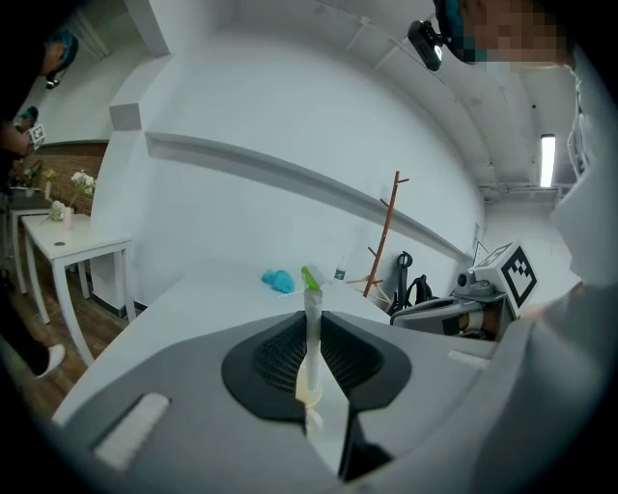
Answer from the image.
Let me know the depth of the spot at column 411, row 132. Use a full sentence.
The spot at column 411, row 132 appears at a camera distance of 116.0 centimeters.
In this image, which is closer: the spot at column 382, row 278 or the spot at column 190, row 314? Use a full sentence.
Of the spot at column 382, row 278 and the spot at column 190, row 314, the one in front from the camera's view is the spot at column 190, row 314.
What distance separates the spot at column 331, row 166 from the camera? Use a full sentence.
The spot at column 331, row 166 lies at roughly 94.0 centimeters from the camera.
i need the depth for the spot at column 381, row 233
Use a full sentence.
The spot at column 381, row 233 sits 133.0 centimeters from the camera.
